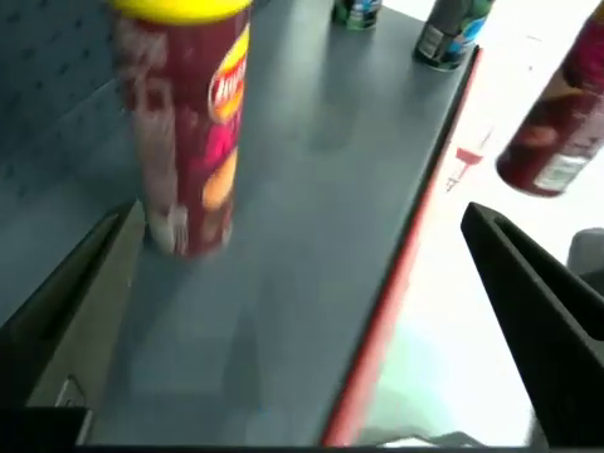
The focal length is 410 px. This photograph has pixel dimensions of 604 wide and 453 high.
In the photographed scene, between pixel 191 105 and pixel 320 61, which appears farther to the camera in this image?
pixel 320 61

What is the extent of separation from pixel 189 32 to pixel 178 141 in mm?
64

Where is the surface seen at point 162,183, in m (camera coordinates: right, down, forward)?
(-0.087, -0.027, 0.252)

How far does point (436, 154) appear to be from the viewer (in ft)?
1.491

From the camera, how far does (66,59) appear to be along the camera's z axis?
12.11 inches

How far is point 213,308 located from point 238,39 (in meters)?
0.189

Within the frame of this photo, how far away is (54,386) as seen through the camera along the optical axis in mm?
69

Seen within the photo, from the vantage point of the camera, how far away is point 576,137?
13.70 inches

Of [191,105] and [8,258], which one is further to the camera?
[8,258]

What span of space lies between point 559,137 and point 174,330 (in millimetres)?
344

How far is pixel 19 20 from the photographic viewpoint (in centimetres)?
26.1

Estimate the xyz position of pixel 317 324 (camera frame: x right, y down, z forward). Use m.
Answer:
(0.012, 0.073, 0.309)

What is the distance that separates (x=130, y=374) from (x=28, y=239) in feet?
0.469

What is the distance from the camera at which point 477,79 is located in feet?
1.834

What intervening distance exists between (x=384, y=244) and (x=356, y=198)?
0.181 feet

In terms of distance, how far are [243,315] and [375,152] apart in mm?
226

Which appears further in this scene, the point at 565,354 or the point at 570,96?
the point at 570,96

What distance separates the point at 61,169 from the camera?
343 mm

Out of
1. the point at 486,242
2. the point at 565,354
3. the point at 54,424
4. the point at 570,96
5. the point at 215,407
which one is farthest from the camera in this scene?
the point at 570,96

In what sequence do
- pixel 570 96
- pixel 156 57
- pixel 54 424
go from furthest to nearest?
pixel 570 96, pixel 156 57, pixel 54 424

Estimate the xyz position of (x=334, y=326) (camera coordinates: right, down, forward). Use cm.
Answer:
(2.4, 7.5, 30.9)

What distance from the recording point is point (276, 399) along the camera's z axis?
0.893 feet

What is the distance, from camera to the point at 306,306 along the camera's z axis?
1.037 ft
